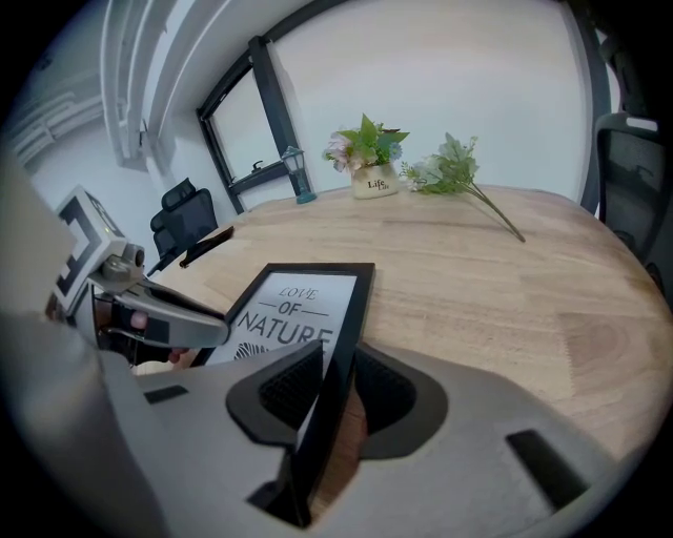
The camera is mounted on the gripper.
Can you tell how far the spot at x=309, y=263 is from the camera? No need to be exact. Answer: Around 0.22 m.
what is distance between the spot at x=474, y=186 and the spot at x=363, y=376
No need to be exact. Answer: Around 0.42 m.
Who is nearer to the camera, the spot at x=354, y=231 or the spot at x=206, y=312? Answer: The spot at x=206, y=312.
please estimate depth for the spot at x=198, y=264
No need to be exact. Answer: Around 0.35 m.
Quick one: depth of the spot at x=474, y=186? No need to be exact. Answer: Around 0.27 m.
